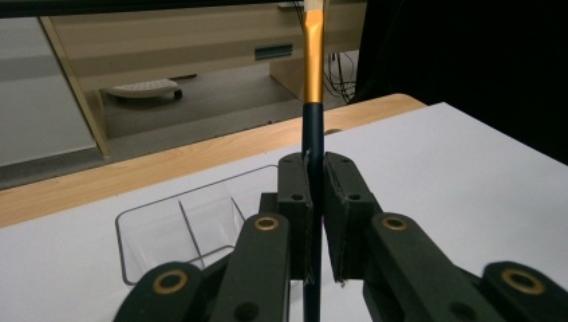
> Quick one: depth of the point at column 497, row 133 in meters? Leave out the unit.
0.502
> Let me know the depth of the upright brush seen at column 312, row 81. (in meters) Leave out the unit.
0.091
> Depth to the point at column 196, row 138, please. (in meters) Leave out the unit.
1.458
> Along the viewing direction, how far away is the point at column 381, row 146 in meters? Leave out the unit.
0.455
